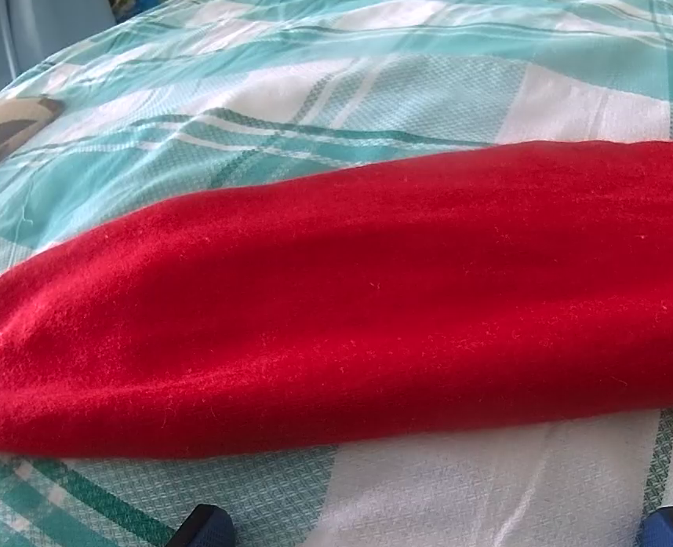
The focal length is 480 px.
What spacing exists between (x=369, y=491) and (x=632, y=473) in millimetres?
58

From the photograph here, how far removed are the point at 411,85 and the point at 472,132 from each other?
0.164 ft

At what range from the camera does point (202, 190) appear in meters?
0.190

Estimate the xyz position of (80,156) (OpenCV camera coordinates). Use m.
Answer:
(-0.158, -0.078, 0.263)

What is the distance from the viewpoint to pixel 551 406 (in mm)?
97

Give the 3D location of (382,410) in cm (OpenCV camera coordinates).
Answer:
(1.0, 3.0, 10.2)

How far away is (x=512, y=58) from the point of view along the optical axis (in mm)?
231

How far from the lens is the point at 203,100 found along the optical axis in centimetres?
26.9

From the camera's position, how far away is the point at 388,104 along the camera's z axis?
22.1 centimetres

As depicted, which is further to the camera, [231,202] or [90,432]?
[231,202]

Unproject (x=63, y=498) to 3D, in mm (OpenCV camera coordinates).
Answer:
(-75, 52, 102)

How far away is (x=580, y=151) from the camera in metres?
0.164

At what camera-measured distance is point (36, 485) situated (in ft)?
0.347

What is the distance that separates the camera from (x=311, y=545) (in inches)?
3.43

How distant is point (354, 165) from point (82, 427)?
5.32 inches

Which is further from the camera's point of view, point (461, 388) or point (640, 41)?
point (640, 41)

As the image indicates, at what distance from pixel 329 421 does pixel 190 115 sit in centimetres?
20.6

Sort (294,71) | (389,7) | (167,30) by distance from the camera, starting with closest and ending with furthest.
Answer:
(294,71) < (389,7) < (167,30)

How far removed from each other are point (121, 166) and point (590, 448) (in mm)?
238

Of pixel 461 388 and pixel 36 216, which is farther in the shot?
pixel 36 216

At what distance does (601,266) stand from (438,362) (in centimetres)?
5.8

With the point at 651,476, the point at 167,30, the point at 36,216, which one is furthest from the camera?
the point at 167,30

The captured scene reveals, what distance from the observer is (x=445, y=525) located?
0.276ft
